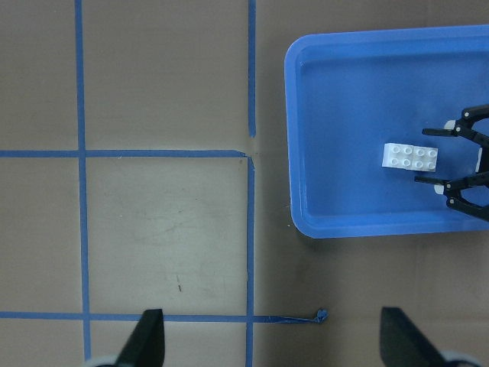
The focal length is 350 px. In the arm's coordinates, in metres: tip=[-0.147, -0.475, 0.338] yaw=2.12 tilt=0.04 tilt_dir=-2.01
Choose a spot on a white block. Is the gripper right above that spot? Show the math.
White block: at (399, 156)
Where the gripper would land: (261, 208)
Gap right in the picture ≈ 0.187 m
Gap up in the picture ≈ 0.071 m
Picture right, in the arm's axes = (cos(yaw), sin(yaw)) = (cos(2.12), sin(2.12)) = (-0.522, 0.853)
Picture up, in the arm's axes = (-sin(yaw), cos(yaw)) = (-0.853, -0.522)
Move = gap right · picture right + gap up · picture up = 0.187 · (-0.522, 0.853) + 0.071 · (-0.853, -0.522) = (-0.158, 0.122) m
Target = tip + move = (-0.147, -0.475) + (-0.158, 0.122) = (-0.305, -0.353) m
Length of the move = √((-0.158)² + 0.122²) = 0.200 m
Lined up (within 0.02 m)? 0.200 ≥ 0.02, so no
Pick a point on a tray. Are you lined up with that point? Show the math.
Tray: at (364, 91)
Where the gripper would land: (261, 208)
Gap right in the picture ≈ 0.143 m
Gap up in the picture ≈ 0.161 m
Picture right, in the arm's axes = (cos(yaw), sin(yaw)) = (cos(2.12), sin(2.12)) = (-0.522, 0.853)
Picture up, in the arm's axes = (-sin(yaw), cos(yaw)) = (-0.853, -0.522)
Move = gap right · picture right + gap up · picture up = 0.143 · (-0.522, 0.853) + 0.161 · (-0.853, -0.522) = (-0.212, 0.038) m
Target = tip + move = (-0.147, -0.475) + (-0.212, 0.038) = (-0.359, -0.437) m
Length of the move = √((-0.212)² + 0.038²) = 0.215 m
Lined up (within 0.02 m)? 0.215 ≥ 0.02, so no
